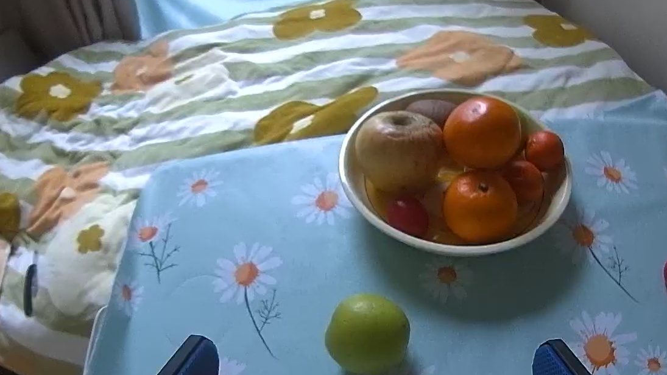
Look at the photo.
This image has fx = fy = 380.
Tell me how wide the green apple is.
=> 4.9 cm
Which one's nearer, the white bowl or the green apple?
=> the green apple
